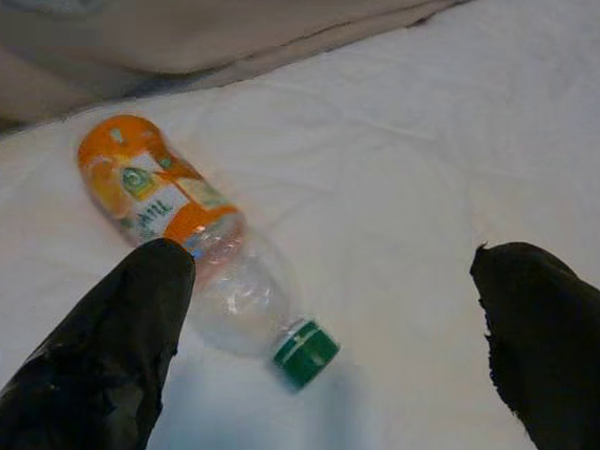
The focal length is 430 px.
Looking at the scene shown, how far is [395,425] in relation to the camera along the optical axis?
0.24 meters

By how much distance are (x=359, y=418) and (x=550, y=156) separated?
32.1 centimetres

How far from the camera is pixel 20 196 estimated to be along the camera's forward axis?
27.9 centimetres

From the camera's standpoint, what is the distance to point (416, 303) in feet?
0.93

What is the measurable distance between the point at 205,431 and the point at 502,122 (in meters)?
0.39

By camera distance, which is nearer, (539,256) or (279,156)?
(539,256)

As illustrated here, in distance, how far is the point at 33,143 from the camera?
0.31 m

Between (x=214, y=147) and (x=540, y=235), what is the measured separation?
268 mm

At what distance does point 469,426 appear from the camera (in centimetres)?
24.3

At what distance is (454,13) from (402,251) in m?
0.39

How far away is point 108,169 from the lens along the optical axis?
0.24 m

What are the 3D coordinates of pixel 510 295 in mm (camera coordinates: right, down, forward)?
(43, 14, 87)

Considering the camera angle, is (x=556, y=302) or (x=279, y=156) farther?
(x=279, y=156)

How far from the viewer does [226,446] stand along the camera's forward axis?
219mm

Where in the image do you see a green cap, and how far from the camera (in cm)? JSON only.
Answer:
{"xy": [304, 352], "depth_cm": 22.5}

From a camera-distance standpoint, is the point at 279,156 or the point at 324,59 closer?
the point at 279,156

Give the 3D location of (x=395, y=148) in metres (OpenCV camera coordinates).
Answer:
(0.082, -0.065, 0.371)

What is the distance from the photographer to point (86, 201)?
28.3 centimetres
